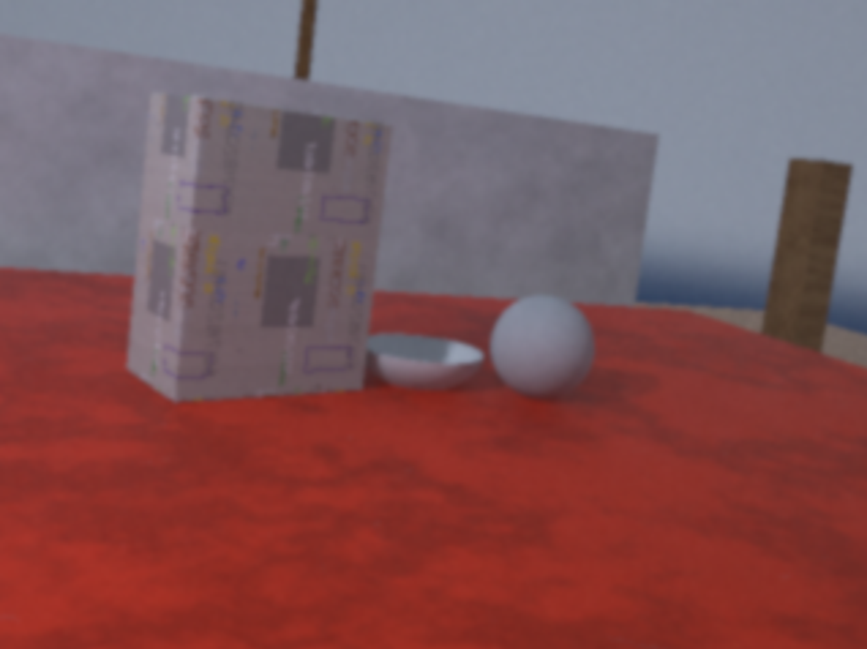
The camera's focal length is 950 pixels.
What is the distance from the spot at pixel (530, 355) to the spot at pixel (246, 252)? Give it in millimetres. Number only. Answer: 181
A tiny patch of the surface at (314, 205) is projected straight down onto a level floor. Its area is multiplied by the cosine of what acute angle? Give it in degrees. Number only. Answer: 90
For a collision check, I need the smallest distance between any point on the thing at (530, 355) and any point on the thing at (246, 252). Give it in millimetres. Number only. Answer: 82
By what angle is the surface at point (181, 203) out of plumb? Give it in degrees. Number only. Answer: 1
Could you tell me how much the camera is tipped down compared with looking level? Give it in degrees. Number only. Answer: 10
